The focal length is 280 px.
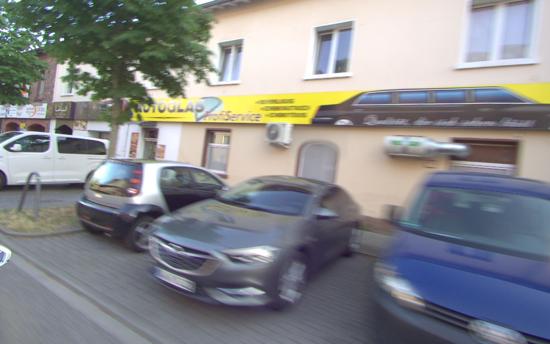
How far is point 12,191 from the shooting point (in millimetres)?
8710

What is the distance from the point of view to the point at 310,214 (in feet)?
12.4

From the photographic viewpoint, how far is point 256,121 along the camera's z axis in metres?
10.3

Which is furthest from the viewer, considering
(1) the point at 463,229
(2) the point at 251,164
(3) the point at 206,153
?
(3) the point at 206,153

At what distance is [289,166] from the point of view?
9.71m

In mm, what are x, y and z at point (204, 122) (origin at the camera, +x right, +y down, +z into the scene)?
(-2973, -2282, 11665)

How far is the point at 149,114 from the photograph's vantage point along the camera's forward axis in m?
13.5

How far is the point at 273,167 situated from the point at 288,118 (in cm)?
171

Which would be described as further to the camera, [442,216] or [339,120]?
[339,120]

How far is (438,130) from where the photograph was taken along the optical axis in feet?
24.6

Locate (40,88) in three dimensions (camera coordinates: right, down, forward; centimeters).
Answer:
(-1738, -648, 2084)

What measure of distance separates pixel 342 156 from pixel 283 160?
6.87ft

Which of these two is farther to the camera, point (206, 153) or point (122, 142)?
point (122, 142)

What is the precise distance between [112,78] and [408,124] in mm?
7619

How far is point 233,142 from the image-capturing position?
11027mm

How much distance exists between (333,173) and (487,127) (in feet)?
13.6

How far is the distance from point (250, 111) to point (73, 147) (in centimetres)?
641

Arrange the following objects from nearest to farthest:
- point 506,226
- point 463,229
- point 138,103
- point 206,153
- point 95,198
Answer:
point 463,229 → point 506,226 → point 95,198 → point 138,103 → point 206,153

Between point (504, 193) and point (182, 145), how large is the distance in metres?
11.7

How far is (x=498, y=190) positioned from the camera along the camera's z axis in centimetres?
307

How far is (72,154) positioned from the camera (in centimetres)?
986

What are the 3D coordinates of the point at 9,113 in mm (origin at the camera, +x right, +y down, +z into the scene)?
(-21457, -5136, 22699)

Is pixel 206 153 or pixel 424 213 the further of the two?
pixel 206 153
